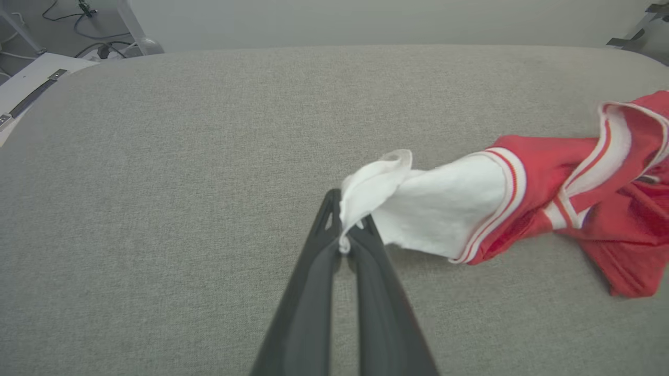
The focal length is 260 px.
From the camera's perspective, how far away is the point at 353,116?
0.879 feet

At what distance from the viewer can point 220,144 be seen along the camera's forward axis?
9.40 inches

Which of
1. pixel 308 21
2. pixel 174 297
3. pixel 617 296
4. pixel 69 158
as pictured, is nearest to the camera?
pixel 174 297

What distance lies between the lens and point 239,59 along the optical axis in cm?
31.8

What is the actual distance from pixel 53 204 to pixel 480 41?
747mm

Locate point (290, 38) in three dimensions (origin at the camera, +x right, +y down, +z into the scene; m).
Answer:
(-0.092, -0.295, 0.529)

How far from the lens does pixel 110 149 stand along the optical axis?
0.763ft

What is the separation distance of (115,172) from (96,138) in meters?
0.054

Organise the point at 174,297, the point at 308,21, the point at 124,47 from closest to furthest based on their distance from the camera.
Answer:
1. the point at 174,297
2. the point at 308,21
3. the point at 124,47

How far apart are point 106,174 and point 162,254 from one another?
101mm

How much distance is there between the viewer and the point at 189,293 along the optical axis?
0.176 m

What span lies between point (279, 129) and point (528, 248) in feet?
0.803

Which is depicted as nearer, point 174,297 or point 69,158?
point 174,297

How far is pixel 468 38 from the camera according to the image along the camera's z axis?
55.5 centimetres

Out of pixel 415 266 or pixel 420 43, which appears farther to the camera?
pixel 420 43

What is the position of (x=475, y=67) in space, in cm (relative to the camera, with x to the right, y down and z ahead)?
(18.9, -15.2, 33.8)

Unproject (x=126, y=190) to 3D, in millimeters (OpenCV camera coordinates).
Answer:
(-177, 9, 212)

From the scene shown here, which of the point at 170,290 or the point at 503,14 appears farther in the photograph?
the point at 503,14

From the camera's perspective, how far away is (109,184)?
21.4 centimetres

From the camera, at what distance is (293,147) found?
24.2 centimetres

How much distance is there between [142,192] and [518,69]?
0.467 m

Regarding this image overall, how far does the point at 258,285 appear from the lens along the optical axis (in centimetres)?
18.1

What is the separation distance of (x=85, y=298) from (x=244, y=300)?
11.2 centimetres
